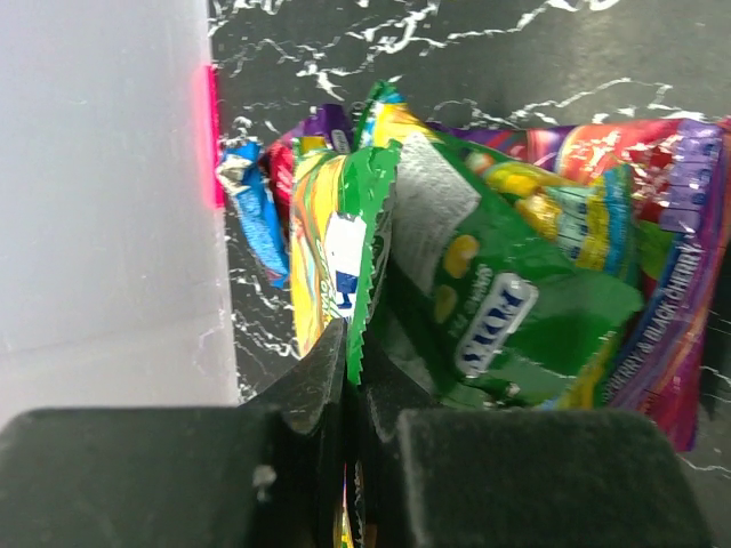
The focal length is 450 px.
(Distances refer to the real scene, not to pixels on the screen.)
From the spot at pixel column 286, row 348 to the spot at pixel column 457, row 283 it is 36.0cm.
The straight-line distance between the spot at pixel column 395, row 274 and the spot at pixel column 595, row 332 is 6.7cm.
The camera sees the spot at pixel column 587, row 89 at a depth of 20.2cm.
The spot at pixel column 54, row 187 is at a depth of 45.3cm.
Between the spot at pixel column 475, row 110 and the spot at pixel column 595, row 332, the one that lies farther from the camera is the spot at pixel column 475, row 110.
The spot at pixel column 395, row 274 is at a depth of 16.3cm.
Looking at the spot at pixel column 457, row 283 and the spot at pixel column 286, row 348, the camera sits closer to the spot at pixel column 457, row 283.
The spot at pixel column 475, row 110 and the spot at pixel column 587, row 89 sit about 6.1cm from each other.
